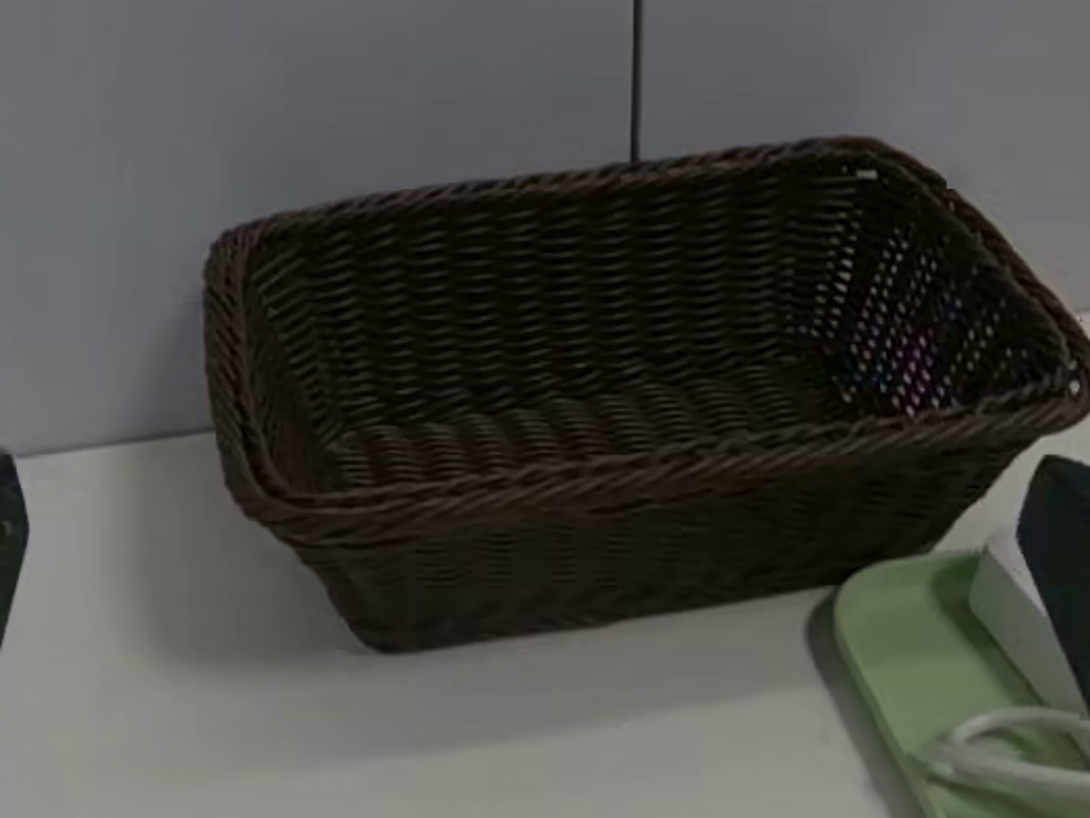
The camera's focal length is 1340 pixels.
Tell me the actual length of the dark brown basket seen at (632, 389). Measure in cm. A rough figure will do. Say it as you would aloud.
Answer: Thirty centimetres.
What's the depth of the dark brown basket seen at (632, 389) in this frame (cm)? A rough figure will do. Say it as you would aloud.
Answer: Sixty centimetres.
